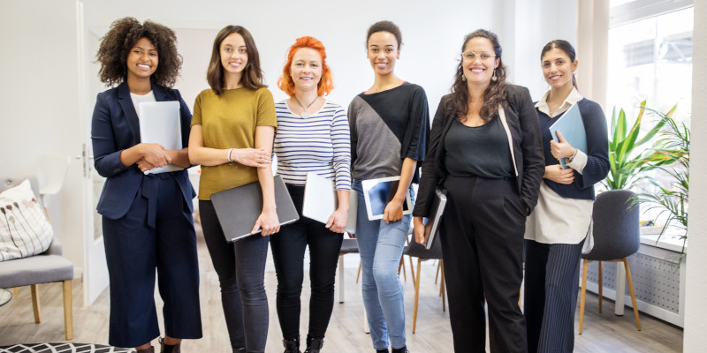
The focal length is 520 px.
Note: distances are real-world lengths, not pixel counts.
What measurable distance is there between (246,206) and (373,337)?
852 millimetres

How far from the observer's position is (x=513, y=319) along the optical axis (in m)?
1.99

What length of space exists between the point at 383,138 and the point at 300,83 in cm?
42

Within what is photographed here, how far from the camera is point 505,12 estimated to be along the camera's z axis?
4.93 metres

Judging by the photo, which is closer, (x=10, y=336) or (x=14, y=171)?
(x=10, y=336)

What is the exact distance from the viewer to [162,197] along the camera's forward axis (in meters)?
2.17

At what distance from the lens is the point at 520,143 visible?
2.02m

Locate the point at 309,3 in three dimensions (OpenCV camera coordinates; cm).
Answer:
(-39, -154, 466)

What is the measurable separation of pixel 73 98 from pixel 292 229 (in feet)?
10.2

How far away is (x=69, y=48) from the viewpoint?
4281 millimetres

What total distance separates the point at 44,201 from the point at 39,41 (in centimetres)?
130

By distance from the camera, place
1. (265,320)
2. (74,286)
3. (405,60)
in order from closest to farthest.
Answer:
(265,320), (74,286), (405,60)

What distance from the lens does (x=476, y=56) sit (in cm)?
200

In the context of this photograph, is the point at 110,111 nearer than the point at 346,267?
Yes

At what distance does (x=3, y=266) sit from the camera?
2.84 metres

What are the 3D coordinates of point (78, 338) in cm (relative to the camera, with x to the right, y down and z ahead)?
(-153, 90, 292)

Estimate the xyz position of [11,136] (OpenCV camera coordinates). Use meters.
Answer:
(-2.76, -0.32, 4.22)

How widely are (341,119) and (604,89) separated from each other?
8.81 feet

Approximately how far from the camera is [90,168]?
357cm

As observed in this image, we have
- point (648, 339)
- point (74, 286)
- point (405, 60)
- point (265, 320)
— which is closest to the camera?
point (265, 320)

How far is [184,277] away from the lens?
225 centimetres

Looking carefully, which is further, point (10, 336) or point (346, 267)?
point (346, 267)

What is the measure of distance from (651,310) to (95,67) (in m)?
4.25
